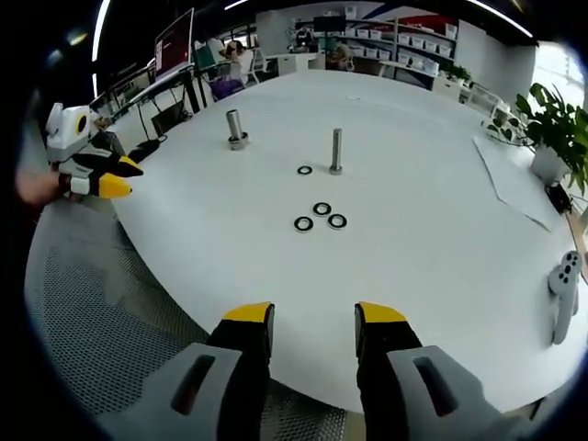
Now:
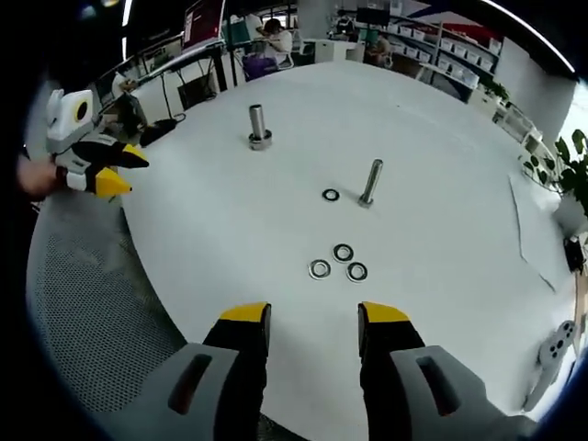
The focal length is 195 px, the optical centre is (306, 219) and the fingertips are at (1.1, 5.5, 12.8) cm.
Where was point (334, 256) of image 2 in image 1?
[315, 213]
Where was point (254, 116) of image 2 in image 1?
[232, 120]
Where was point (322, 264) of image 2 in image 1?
[304, 220]
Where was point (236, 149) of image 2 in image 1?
[218, 152]
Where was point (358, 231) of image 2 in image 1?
[333, 192]
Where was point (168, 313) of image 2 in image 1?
[175, 301]
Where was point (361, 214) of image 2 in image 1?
[334, 180]
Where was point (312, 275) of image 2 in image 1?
[297, 229]
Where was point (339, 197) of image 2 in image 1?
[312, 170]
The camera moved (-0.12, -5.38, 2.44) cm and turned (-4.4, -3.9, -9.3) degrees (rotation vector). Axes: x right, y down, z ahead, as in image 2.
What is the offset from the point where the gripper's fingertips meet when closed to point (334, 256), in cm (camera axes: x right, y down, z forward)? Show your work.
In image 1: (315, 213)
Lens distortion: small
Without the rotation = (315, 213) rotated by (4.4, 3.9, 9.3) degrees = (330, 201)
Shift in y = 201 - 256 = -55 px
Pixels from centre = 201 - 219 = -18 px
Depth = (focal length * move down - pixels from centre * move ahead) / shift = (195 * (-5.38) - (-18) * 2.44) / (-55) = (-1049.1 - (-43.92)) / (-55) = -1005.18 / (-55) = 18.3 cm
Right of the camera ≈ 2.8 cm
Down from the camera ≈ 3.6 cm
From the fingertips = (right, down, depth) - fingertips = (2.8, 3.6, 18.3) - (1.1, 5.5, 12.8) = (1.7, -1.9, 5.5) cm
Between the fingers? no
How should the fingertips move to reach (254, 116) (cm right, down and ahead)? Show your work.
In image 1: (232, 120)
Lens distortion: too large to triangulate
Depth ≈ 23.5 cm
Right of the camera ≈ -7.1 cm
Down from the camera ≈ -14.3 cm
From the fingertips = (right, down, depth) - fingertips = (-7.1, -14.3, 23.5) - (1.1, 5.5, 12.8) = (-8.2, -19.8, 10.7) cm
Between the fingers? no
